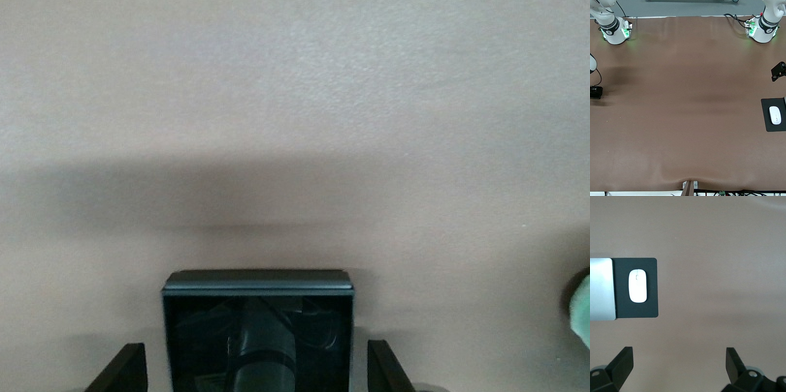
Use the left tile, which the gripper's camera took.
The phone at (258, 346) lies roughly 2.4 centimetres from the fingertips.
